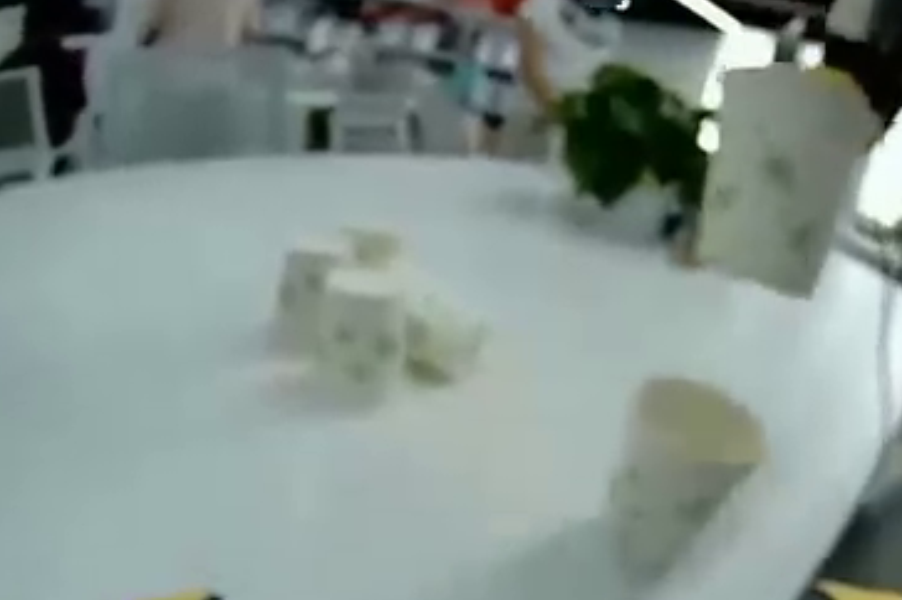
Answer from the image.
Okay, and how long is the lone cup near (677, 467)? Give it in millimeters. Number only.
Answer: 91
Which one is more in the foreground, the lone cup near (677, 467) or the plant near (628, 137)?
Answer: lone cup
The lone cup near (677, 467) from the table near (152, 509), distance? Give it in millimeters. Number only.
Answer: 265
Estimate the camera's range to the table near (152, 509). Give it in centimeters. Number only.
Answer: 23.0
